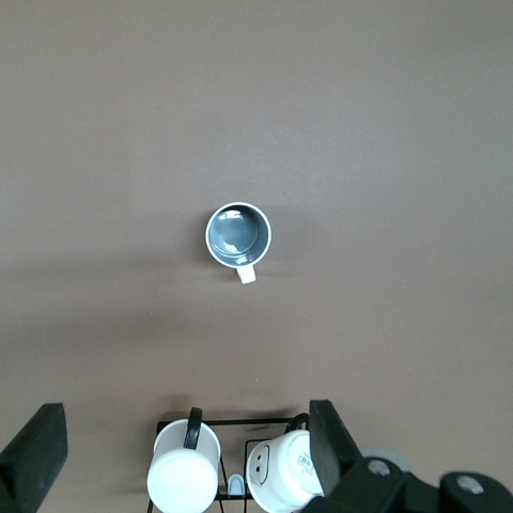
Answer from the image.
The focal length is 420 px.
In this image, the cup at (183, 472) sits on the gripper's left.
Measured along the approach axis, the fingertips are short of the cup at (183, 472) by 30.8 centimetres.
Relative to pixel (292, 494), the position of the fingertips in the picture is higher.
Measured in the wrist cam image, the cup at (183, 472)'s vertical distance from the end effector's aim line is 23.7 centimetres down.
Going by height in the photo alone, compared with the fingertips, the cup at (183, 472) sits lower.
